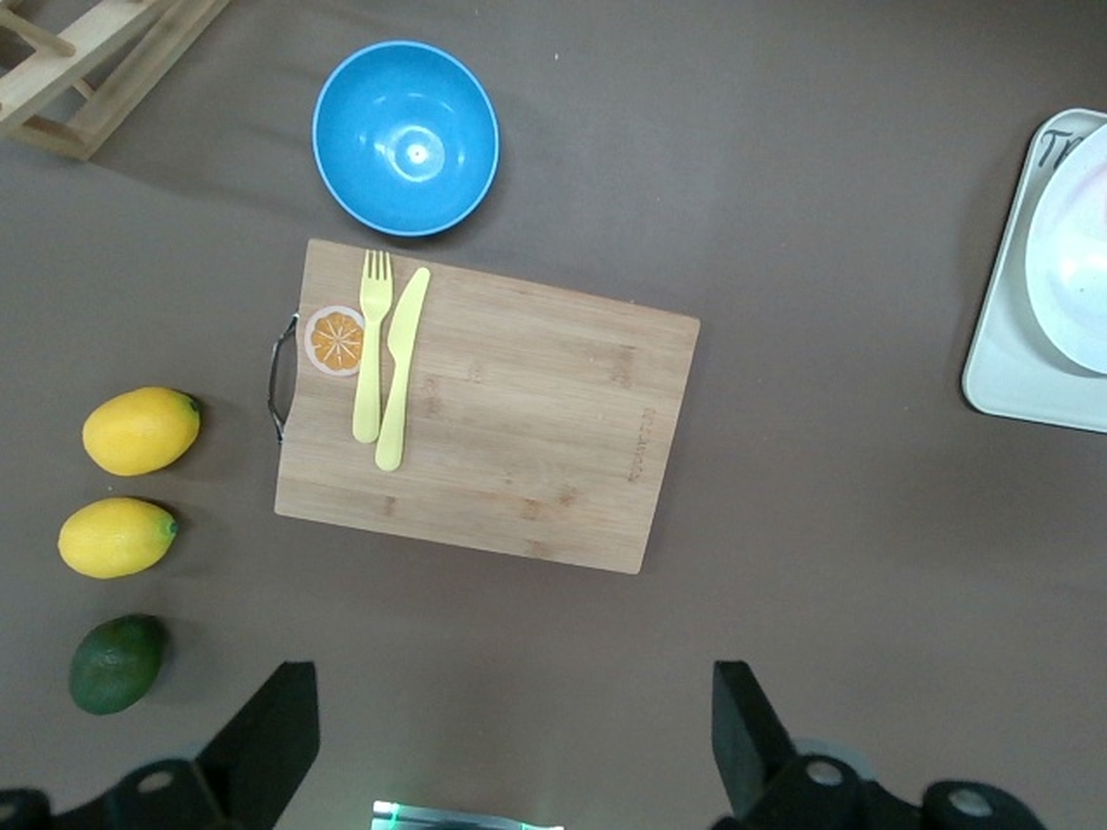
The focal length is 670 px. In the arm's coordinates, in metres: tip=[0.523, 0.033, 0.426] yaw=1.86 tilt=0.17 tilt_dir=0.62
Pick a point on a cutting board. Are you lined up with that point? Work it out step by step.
Cutting board: at (547, 389)
Where the gripper would land: (518, 375)
Offset right in the image ≈ 0.024 m
Offset up in the image ≈ -0.013 m
Image right, in the arm's axes = (cos(yaw), sin(yaw)) = (cos(1.86), sin(1.86)) = (-0.285, 0.958)
Image up, in the arm's axes = (-sin(yaw), cos(yaw)) = (-0.958, -0.285)
Move = offset right × image right + offset up × image up = 0.024 × (-0.285, 0.958) + (-0.013) × (-0.958, -0.285) = (0.006, 0.027) m
New position = tip + move = (0.523, 0.033) + (0.006, 0.027) = (0.529, 0.060) m
Length of the move = √(0.006² + 0.027²) = 0.028 m
Lined up (within 0.02 m)? 0.028 ≥ 0.02, so no
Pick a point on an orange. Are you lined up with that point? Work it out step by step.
Orange: at (336, 327)
Where the gripper would land: (518, 375)
Offset right in the image ≈ -0.149 m
Offset up in the image ≈ 0.045 m
Image right, in the arm's axes = (cos(yaw), sin(yaw)) = (cos(1.86), sin(1.86)) = (-0.285, 0.958)
Image up, in the arm's axes = (-sin(yaw), cos(yaw)) = (-0.958, -0.285)
Move = offset right × image right + offset up × image up = -0.149 × (-0.285, 0.958) + 0.045 × (-0.958, -0.285) = (-0.001, -0.156) m
New position = tip + move = (0.523, 0.033) + (-0.001, -0.156) = (0.522, -0.123) m
Length of the move = √((-0.001)² + (-0.156)²) = 0.156 m
Lined up (within 0.02 m)? 0.156 ≥ 0.02, so no
